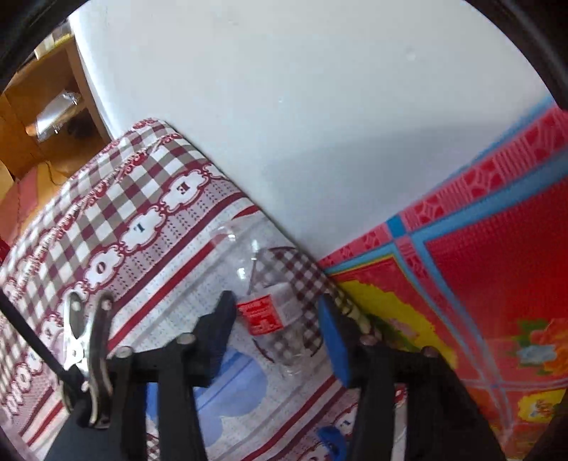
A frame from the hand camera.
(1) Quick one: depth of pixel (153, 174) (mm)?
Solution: 142 mm
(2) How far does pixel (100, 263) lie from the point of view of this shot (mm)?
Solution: 116 mm
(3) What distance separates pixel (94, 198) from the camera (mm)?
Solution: 127 mm
